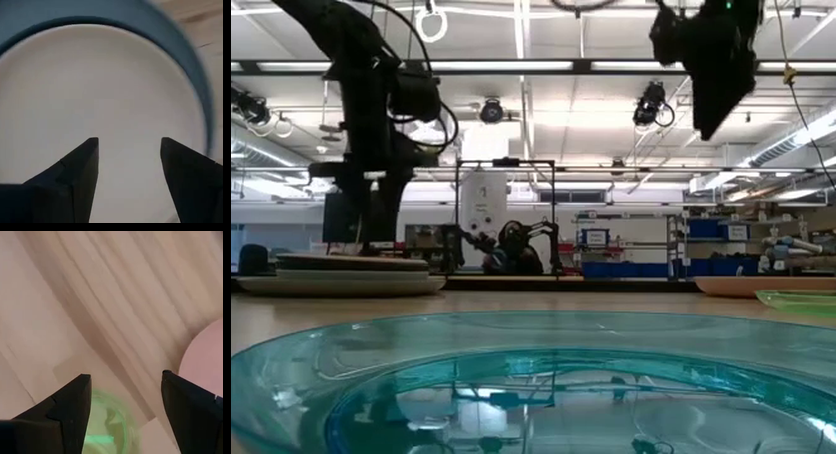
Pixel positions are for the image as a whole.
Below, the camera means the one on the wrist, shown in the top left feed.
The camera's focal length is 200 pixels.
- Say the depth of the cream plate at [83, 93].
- roughly 186 mm
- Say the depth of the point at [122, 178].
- roughly 194 mm
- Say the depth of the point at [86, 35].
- roughly 178 mm
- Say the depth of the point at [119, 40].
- roughly 179 mm
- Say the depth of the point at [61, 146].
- roughly 190 mm
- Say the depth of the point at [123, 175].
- roughly 194 mm
